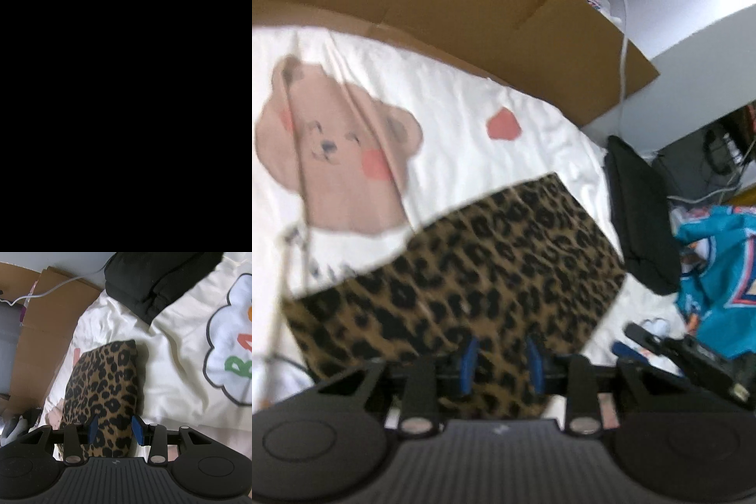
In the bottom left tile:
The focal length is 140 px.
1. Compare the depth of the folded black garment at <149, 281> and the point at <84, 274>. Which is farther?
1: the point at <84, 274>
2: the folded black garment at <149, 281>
1
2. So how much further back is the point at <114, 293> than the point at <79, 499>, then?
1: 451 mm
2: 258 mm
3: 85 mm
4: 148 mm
2
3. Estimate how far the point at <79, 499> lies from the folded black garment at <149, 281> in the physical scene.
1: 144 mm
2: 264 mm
2
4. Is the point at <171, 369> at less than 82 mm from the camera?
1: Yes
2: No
2
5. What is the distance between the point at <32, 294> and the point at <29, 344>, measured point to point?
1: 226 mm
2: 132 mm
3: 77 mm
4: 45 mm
1
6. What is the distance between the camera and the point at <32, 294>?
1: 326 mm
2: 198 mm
1
